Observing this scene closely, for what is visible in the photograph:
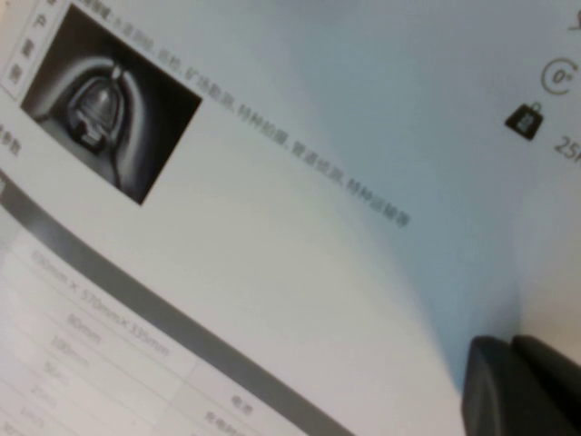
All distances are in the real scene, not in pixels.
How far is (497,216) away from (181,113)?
2.97 inches

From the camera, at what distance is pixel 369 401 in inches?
5.01

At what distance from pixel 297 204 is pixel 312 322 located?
0.091 ft

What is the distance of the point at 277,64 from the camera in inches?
4.91

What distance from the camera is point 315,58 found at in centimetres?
12.3

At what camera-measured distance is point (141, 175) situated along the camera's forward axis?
13.5 cm

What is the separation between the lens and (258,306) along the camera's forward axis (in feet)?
0.429

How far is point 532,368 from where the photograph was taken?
0.326 feet

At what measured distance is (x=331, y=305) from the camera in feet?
0.418

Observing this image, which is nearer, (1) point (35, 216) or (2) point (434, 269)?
(2) point (434, 269)

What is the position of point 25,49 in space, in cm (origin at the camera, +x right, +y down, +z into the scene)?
(-6.7, -4.6, 14.2)

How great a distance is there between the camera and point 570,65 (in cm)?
11.2

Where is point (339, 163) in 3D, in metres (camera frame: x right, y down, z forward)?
(0.011, -0.015, 0.124)

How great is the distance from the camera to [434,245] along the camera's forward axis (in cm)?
12.2

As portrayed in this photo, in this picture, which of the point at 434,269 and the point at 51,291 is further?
the point at 51,291

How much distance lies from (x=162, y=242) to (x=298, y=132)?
0.141 feet

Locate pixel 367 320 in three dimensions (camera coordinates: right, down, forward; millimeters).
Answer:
(18, 21, 126)

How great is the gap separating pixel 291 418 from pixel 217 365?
22 mm

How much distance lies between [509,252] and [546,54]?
4.1 centimetres

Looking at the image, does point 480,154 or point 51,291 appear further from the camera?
point 51,291

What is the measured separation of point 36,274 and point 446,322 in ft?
0.340
